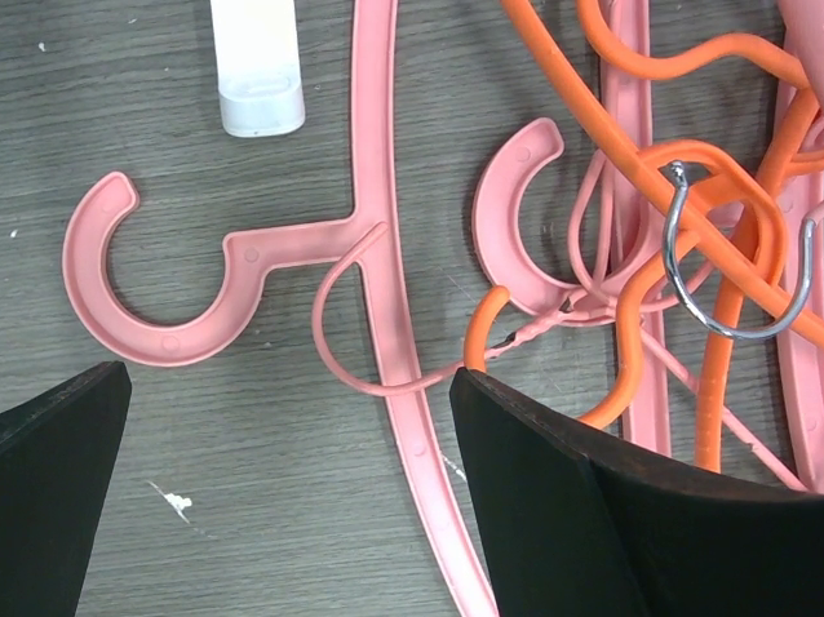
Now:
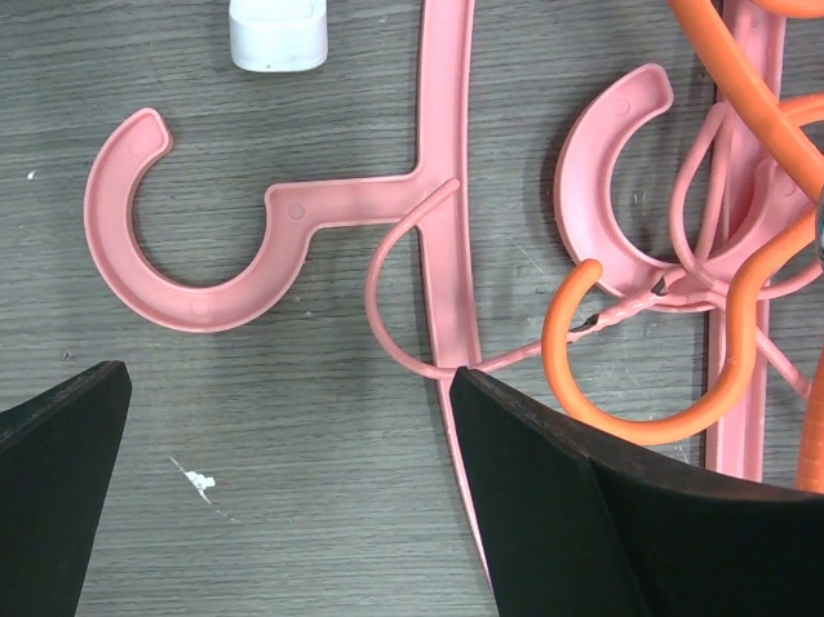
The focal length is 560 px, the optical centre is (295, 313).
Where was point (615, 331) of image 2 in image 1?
[537, 345]
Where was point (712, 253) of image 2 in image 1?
[608, 274]
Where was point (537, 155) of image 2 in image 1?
[458, 196]
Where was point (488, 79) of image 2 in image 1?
[411, 133]
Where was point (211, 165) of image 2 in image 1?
[174, 218]
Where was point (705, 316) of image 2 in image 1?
[613, 328]
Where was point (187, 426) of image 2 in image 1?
[164, 452]
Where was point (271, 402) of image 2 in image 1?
[239, 425]
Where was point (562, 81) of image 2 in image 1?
[473, 133]
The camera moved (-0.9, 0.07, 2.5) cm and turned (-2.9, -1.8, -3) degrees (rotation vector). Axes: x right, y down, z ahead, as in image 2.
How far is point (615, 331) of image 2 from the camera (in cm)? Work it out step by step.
Match in image 1: (537, 345)
Lens distortion: small
With the camera's turn undone = (537, 345) rotated by (2.9, 1.8, 3) degrees = (556, 330)
Disparity in x = 556 − 615 = -59 px
Pixels from centre = 556 − 295 = 261 px
Depth = (focal length × move right − pixels from centre × move ahead) ÷ disparity = (560 × (-0.9) − 261 × 2.5) ÷ (-59) = (-504 − 652.5) ÷ (-59) = -1156.5 ÷ (-59) = 19.6 cm
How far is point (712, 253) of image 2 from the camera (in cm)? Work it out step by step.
Match in image 1: (608, 274)
Lens distortion: small
With the camera's turn undone = (608, 274) rotated by (2.9, 1.8, 3) degrees = (635, 262)
Disparity in x = 635 − 712 = -77 px
Pixels from centre = 635 − 295 = 340 px
Depth = (focal length × move right − pixels from centre × move ahead) ÷ disparity = (560 × (-0.9) − 340 × 2.5) ÷ (-77) = (-504 − 850) ÷ (-77) = -1354 ÷ (-77) = 17.6 cm
